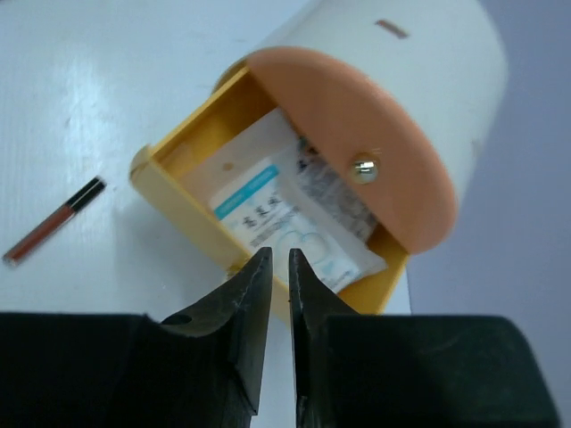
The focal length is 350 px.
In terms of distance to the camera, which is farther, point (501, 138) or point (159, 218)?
point (501, 138)

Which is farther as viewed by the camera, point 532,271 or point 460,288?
point 460,288

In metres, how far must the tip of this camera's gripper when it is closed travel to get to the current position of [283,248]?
0.13

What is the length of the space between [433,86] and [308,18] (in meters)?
0.10

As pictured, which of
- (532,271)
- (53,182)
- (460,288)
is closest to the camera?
(53,182)

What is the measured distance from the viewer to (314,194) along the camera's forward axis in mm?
304

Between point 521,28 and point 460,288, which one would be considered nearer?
point 521,28

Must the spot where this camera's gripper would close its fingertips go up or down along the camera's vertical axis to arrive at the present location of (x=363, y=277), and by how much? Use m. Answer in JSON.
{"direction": "down", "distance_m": 0.044}

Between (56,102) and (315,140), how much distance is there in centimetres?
26.0

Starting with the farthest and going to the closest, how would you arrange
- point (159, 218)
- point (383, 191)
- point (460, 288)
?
1. point (460, 288)
2. point (159, 218)
3. point (383, 191)

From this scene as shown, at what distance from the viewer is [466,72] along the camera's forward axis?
10.20 inches

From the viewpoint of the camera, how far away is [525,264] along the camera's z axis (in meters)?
0.41

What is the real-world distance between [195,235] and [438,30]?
234 mm

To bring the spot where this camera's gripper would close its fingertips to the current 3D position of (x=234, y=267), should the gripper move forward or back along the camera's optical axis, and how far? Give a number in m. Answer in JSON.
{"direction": "forward", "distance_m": 0.119}

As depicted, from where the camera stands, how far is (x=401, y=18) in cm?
24.3

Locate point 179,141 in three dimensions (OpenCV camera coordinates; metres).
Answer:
(-0.084, -0.052, 0.257)

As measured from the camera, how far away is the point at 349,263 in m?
0.32

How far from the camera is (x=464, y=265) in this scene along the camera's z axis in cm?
48.3

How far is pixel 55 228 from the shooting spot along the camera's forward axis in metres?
0.32

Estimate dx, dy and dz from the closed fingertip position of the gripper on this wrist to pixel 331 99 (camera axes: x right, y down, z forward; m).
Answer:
(0.031, -0.094, 0.083)

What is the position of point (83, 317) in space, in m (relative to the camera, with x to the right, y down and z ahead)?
(-0.021, 0.011, 0.035)

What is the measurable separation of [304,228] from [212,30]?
296 mm

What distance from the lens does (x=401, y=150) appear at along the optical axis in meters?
0.23

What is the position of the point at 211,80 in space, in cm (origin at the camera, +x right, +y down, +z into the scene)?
(-9.9, -15.9, 42.3)

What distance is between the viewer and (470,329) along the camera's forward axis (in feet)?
0.11

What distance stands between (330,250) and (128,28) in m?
0.32

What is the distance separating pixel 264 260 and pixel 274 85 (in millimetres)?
164
